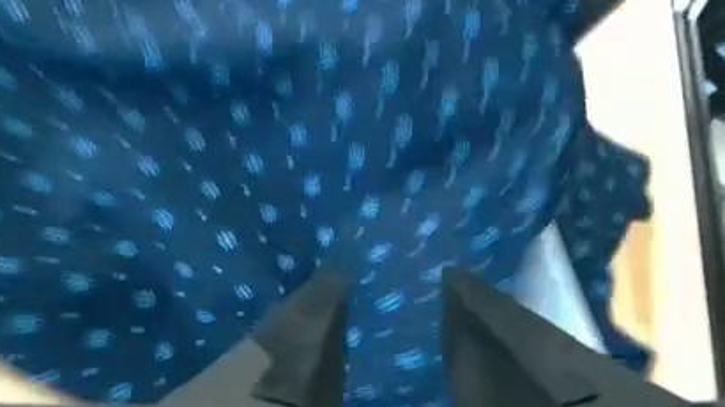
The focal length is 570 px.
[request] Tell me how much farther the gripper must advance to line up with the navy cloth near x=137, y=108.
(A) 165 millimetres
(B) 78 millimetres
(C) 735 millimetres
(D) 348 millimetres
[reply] (B) 78 millimetres
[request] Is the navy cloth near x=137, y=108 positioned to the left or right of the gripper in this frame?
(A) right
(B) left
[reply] (B) left
